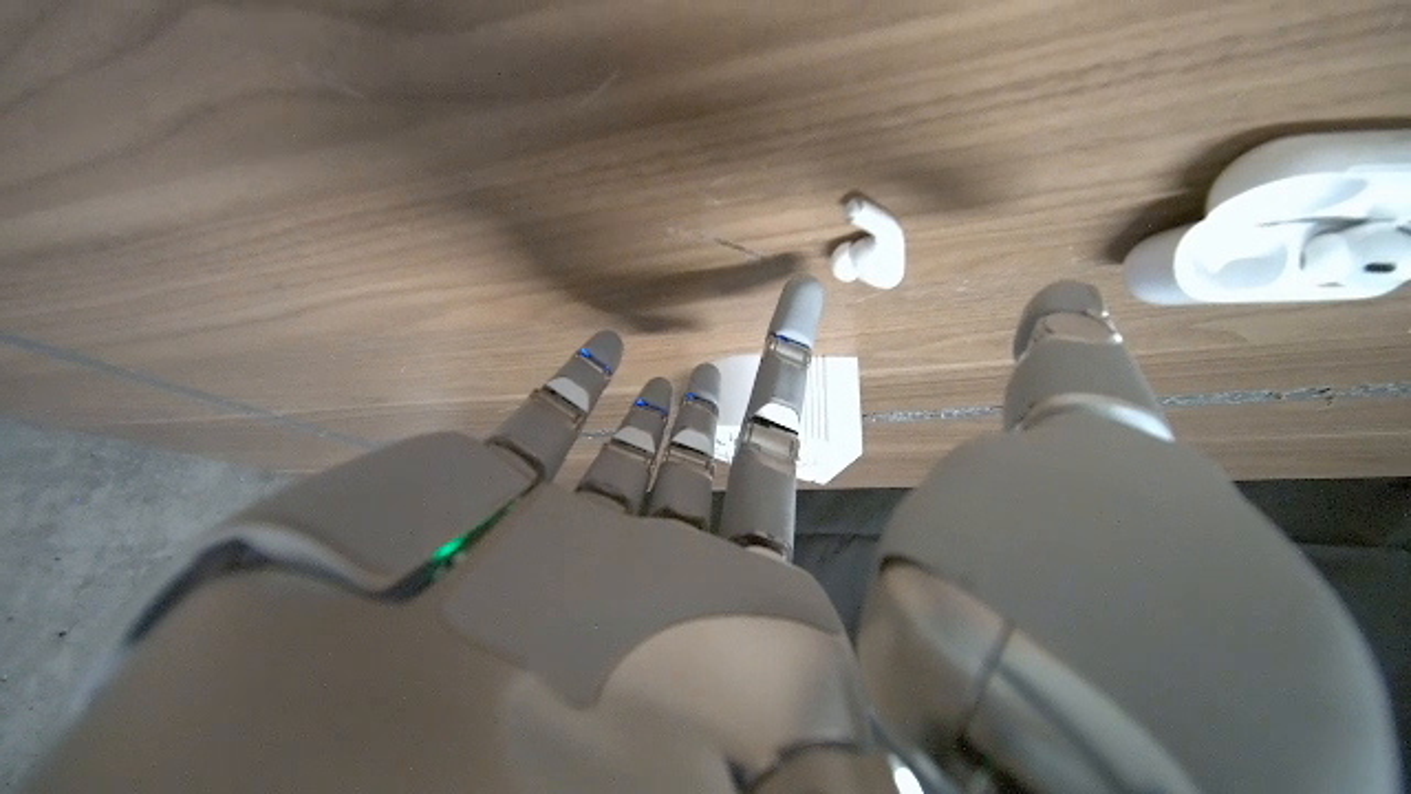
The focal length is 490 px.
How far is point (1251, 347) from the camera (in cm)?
22.6
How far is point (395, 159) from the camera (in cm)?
13.3
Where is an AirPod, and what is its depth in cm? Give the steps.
Position in the image: (869, 261)
Edges: (864, 280), (879, 205)
Apparent span = sqrt((879 - 864)^2 + (280 - 205)^2) = 76 px
Actual span: about 2.5 cm
Depth = focal length * actual span / apparent span = 490 * 2.5 / 76 = 16.1 cm
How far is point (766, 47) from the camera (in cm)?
10.3
